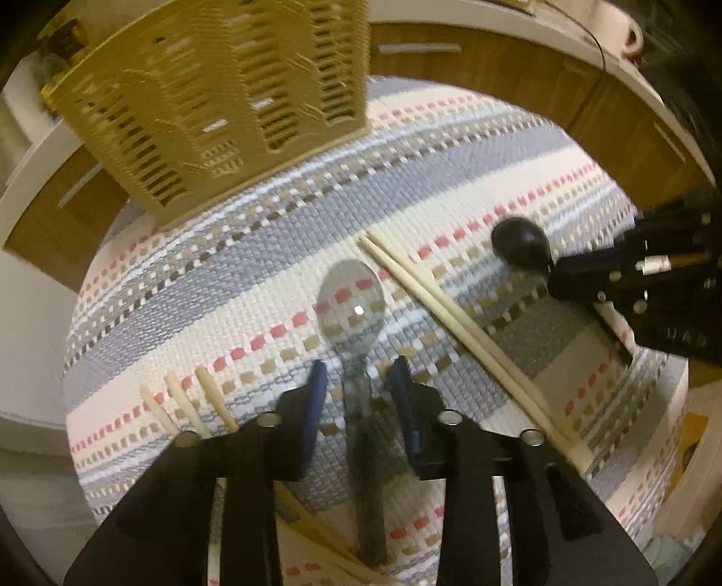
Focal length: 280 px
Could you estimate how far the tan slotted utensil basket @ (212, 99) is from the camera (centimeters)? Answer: 10.6
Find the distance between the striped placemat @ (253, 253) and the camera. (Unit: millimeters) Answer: 158
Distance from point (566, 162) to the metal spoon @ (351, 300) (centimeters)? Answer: 24.4
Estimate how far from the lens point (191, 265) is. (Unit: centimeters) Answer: 15.7
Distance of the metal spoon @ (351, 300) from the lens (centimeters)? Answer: 14.4
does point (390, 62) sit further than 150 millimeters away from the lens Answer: Yep.
